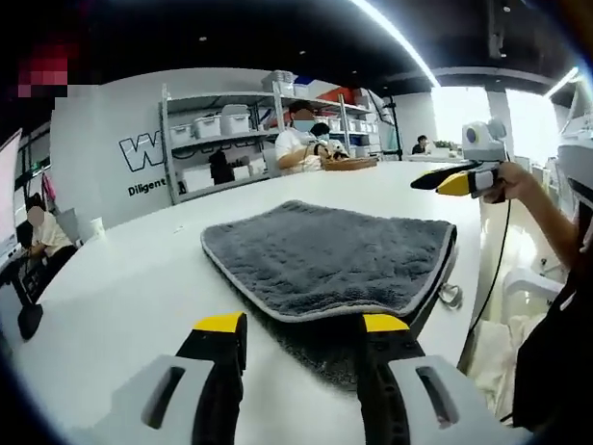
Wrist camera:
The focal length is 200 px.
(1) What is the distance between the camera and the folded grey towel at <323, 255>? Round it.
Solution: 0.22 m.
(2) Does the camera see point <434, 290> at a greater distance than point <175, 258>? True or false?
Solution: False.
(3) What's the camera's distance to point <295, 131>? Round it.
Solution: 1.61 m.
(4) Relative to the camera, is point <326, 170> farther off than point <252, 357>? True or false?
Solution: True.
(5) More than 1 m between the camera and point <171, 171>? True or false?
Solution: True.
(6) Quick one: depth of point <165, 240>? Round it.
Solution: 0.41 m.
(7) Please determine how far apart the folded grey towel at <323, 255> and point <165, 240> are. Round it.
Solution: 0.39 m.
